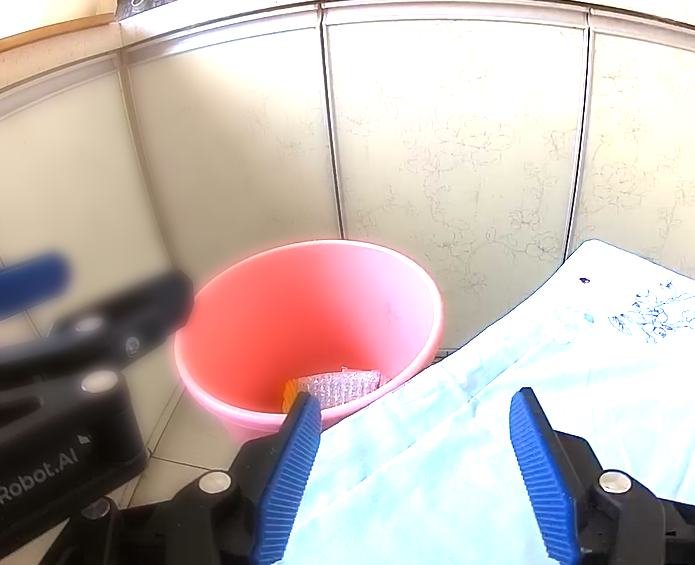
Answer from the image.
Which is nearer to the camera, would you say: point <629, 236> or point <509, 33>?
Point <509, 33>
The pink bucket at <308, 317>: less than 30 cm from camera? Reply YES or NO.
NO
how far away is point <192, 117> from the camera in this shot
68.3 cm
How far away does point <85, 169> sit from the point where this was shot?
60.3 cm
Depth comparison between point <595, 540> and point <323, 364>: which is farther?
Point <323, 364>
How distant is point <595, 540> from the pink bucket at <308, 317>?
42.0 cm
